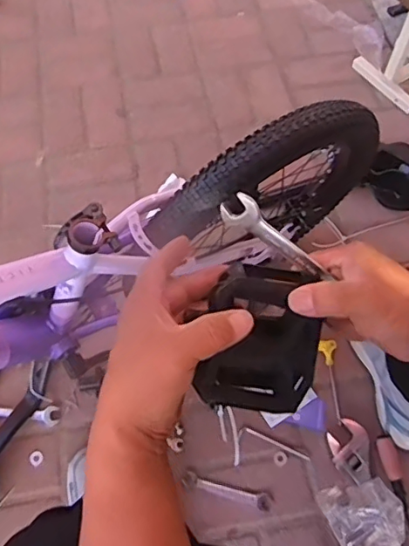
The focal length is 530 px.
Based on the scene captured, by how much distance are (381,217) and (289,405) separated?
791mm

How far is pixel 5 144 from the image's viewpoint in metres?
1.193

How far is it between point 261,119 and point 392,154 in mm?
329

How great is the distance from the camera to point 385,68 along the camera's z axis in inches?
50.23

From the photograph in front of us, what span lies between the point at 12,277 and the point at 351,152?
55.1 centimetres

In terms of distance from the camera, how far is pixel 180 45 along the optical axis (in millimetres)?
1328

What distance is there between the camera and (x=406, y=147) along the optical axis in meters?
1.009

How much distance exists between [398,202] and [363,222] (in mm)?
83

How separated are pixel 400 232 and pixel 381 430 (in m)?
0.400

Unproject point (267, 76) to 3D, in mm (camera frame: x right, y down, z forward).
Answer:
(156, -487, 1285)

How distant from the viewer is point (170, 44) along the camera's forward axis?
132.5 cm

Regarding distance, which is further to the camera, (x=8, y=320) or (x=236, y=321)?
(x=8, y=320)

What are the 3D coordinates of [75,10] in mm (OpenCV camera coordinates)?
(-347, -707, 1357)

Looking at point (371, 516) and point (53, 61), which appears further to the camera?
point (53, 61)

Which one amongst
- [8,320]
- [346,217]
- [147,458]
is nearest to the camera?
[147,458]

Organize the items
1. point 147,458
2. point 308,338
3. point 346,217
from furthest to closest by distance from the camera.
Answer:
point 346,217 > point 308,338 > point 147,458

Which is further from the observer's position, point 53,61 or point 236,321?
point 53,61

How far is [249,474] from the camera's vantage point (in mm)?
914

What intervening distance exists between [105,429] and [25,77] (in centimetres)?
112.7

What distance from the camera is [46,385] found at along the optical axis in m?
0.948

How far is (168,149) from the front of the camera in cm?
117.7

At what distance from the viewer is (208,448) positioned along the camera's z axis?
926 millimetres

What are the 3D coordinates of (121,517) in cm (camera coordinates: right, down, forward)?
(-5.3, 15.4, 34.8)
